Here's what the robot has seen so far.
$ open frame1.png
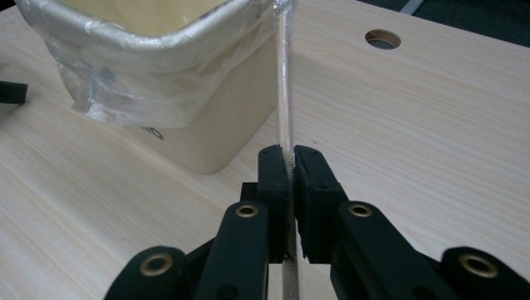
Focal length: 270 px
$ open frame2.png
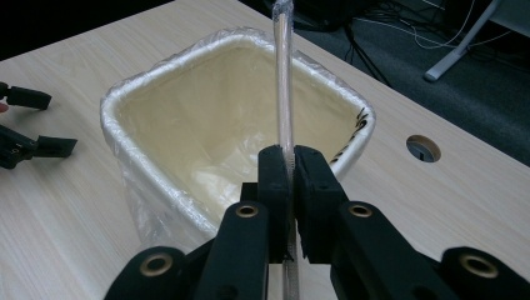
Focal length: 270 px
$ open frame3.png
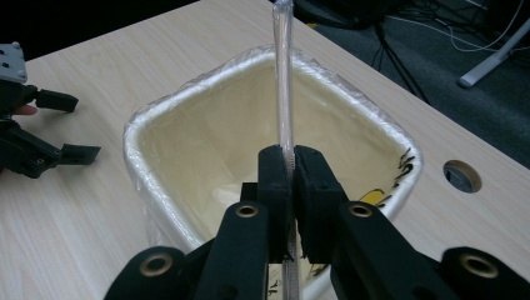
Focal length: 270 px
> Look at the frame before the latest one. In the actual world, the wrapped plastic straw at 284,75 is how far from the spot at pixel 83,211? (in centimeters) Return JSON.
{"result_cm": 29}
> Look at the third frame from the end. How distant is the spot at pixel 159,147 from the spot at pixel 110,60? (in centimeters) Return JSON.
{"result_cm": 12}
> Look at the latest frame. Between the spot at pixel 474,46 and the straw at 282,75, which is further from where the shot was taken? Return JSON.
{"result": "spot at pixel 474,46"}
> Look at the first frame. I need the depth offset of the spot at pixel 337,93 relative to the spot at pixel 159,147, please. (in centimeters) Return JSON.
{"result_cm": 6}
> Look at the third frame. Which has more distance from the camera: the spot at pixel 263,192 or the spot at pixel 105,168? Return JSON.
{"result": "spot at pixel 105,168"}
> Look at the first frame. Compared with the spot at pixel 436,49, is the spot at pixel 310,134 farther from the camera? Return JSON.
{"result": false}
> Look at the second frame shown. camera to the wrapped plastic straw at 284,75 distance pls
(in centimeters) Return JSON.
{"result_cm": 12}
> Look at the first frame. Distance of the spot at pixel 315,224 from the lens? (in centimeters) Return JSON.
{"result_cm": 8}
